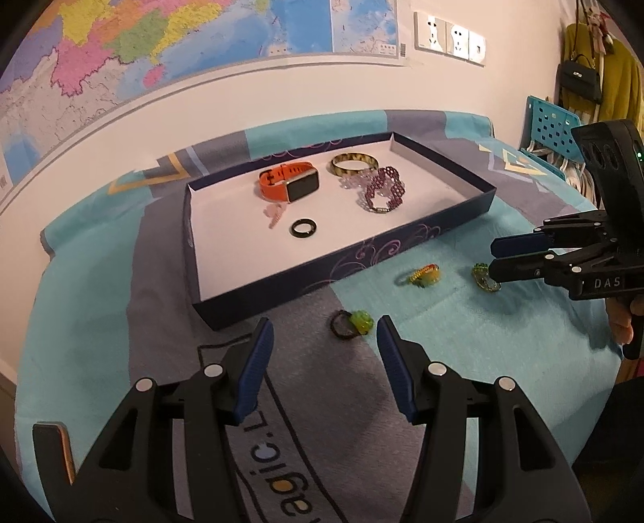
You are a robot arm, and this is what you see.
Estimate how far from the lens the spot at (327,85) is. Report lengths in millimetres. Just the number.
334
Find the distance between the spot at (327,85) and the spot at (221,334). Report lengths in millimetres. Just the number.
389
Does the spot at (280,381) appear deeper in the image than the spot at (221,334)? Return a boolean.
false
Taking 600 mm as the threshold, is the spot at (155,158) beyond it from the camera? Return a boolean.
false
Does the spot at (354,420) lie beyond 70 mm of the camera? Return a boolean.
true
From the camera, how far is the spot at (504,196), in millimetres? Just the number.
258
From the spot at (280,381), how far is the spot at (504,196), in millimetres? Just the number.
333
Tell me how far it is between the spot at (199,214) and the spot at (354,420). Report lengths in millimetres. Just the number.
244
